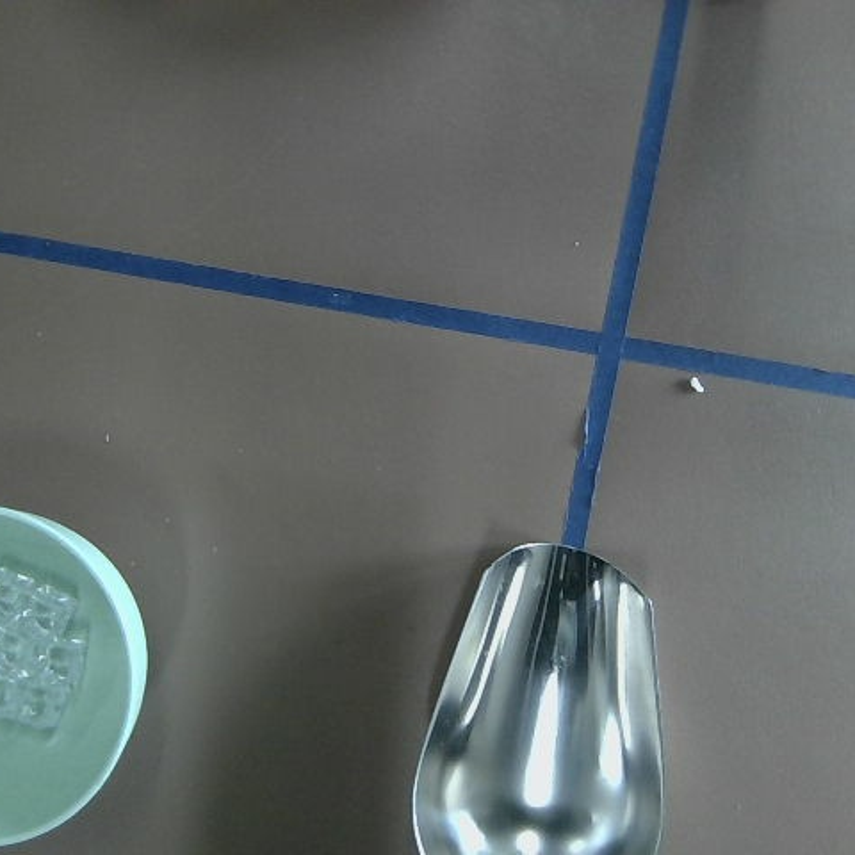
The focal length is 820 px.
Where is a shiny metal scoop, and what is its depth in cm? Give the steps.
Pixel: (542, 761)
Edge pixels: (439, 700), (658, 700)
Apparent size = 658 - 439 = 219 px
Real size ≈ 9.2 cm
Depth = focal length · real size / apparent size = 820 · 9.2 / 219 = 34.4 cm
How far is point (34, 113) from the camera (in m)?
0.381
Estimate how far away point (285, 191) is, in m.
0.371
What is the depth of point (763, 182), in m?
0.353
